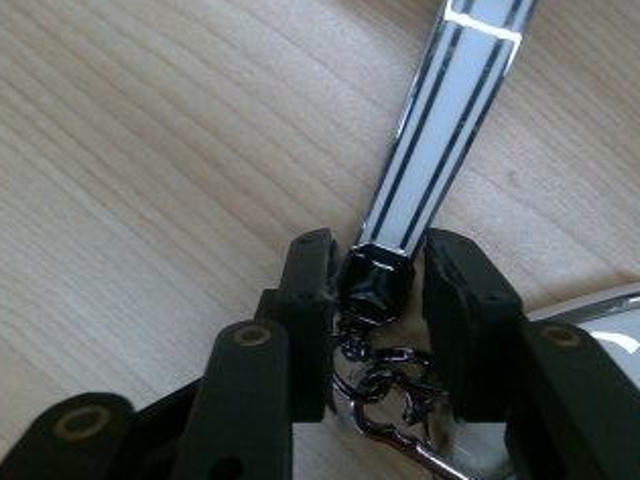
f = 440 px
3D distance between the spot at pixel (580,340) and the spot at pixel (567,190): 5 centimeters
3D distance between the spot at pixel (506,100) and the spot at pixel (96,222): 11 centimeters
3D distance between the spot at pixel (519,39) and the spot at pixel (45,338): 13 centimeters
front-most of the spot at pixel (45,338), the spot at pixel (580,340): the spot at pixel (580,340)
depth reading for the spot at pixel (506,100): 10 centimeters
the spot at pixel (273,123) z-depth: 11 centimeters
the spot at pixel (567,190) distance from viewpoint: 10 centimeters
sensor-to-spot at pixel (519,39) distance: 8 centimeters
